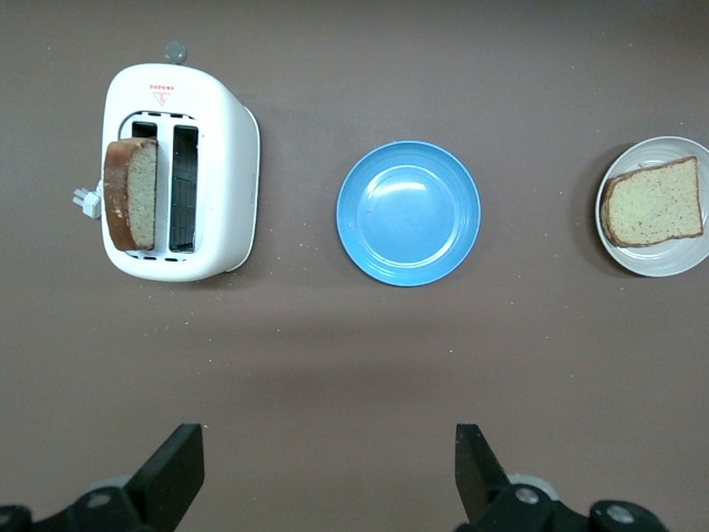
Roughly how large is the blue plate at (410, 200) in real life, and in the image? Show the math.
Physical size ≈ 19.7 cm
Opposite edges: (408, 141), (408, 285)
Size in the image = 285 − 141 = 144 px
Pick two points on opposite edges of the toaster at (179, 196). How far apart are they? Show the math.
Physical size ≈ 21.9 cm
Opposite edges: (176, 281), (184, 66)
Size in the image = √((184 − 176)² + (281 − 66)²) = 215 px
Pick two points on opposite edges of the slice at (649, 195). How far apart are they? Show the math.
Physical size ≈ 10.7 cm
Opposite edges: (645, 168), (658, 241)
Size in the image = √((658 − 645)² + (241 − 168)²) = 74 px
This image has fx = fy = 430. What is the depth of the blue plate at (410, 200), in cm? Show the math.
Depth = focal length × physical size ÷ size in the image = 430 × 19.7 ÷ 144 = 58.8 cm
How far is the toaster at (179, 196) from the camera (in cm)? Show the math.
Depth = focal length × physical size ÷ size in the image = 430 × 21.9 ÷ 215 = 43.8 cm
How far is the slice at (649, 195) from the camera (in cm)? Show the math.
Depth = focal length × physical size ÷ size in the image = 430 × 10.7 ÷ 74 = 62.2 cm
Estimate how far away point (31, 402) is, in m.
0.620
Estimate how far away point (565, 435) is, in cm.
66.5
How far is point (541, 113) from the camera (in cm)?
60.7
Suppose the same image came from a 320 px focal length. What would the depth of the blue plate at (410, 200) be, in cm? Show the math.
Depth = focal length × physical size ÷ size in the image = 320 × 19.7 ÷ 144 = 43.8 cm
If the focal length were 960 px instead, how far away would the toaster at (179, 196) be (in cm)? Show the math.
Depth = focal length × physical size ÷ size in the image = 960 × 21.9 ÷ 215 = 97.8 cm
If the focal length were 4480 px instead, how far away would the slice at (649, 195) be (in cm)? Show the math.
Depth = focal length × physical size ÷ size in the image = 4480 × 10.7 ÷ 74 = 647.8 cm
